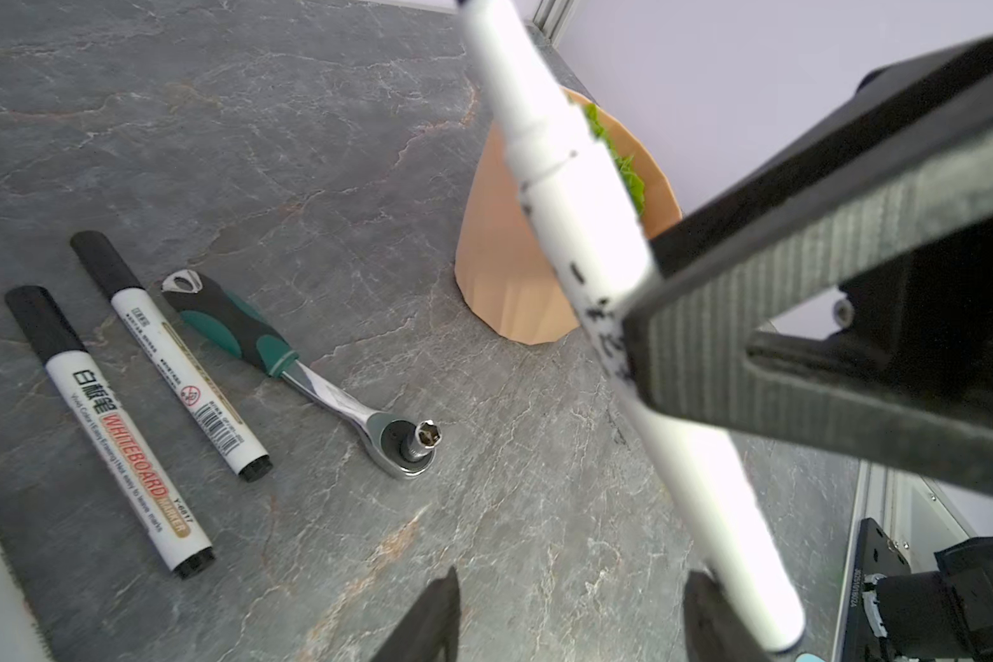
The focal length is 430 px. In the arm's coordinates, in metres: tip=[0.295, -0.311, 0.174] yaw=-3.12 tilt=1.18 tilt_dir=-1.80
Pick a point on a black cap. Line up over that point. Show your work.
Black cap: pixel (102, 261)
Going straight down, the gripper lands at: (393, 655)
Offset right in the image ≈ -0.170 m
Offset up in the image ≈ 0.141 m
Image right, in the arm's axes = (cos(yaw), sin(yaw)) = (cos(-3.12), sin(-3.12)) = (-1.000, -0.022)
Image up, in the arm's axes = (-sin(yaw), cos(yaw)) = (0.022, -1.000)
Move = offset right * image right + offset up * image up = -0.170 * (-1.000, -0.022) + 0.141 * (0.022, -1.000) = (0.173, -0.137) m
New position = tip + move = (0.295, -0.311) + (0.173, -0.137) = (0.468, -0.448) m
Distance to move = sqrt(0.173^2 + (-0.137)^2) = 0.221 m
Lined up before the move (within 0.02 m)? 0.221 >= 0.02, so no
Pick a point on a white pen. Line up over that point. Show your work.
White pen: pixel (590, 225)
Going straight down, the gripper lands at: (393, 655)
Offset right in the image ≈ -0.032 m, after correcting for the viewing angle (in raw pixels, the point is right of the landing spot)
Offset up in the image ≈ 0.030 m
Image right, in the arm's axes = (cos(yaw), sin(yaw)) = (cos(-3.12), sin(-3.12)) = (-1.000, -0.022)
Image up, in the arm's axes = (-sin(yaw), cos(yaw)) = (0.022, -1.000)
Move = offset right * image right + offset up * image up = -0.032 * (-1.000, -0.022) + 0.030 * (0.022, -1.000) = (0.033, -0.029) m
New position = tip + move = (0.295, -0.311) + (0.033, -0.029) = (0.328, -0.340) m
Distance to move = sqrt(0.033^2 + (-0.029)^2) = 0.044 m
Lined up before the move (within 0.02 m)? 0.044 >= 0.02, so no
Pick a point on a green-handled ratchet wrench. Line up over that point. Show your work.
Green-handled ratchet wrench: pixel (399, 442)
Going straight down, the gripper lands at: (393, 655)
Offset right in the image ≈ -0.021 m
Offset up in the image ≈ 0.089 m
Image right, in the arm's axes = (cos(yaw), sin(yaw)) = (cos(-3.12), sin(-3.12)) = (-1.000, -0.022)
Image up, in the arm's axes = (-sin(yaw), cos(yaw)) = (0.022, -1.000)
Move = offset right * image right + offset up * image up = -0.021 * (-1.000, -0.022) + 0.089 * (0.022, -1.000) = (0.023, -0.089) m
New position = tip + move = (0.295, -0.311) + (0.023, -0.089) = (0.318, -0.400) m
Distance to move = sqrt(0.023^2 + (-0.089)^2) = 0.092 m
Lined up before the move (within 0.02 m)? 0.092 >= 0.02, so no
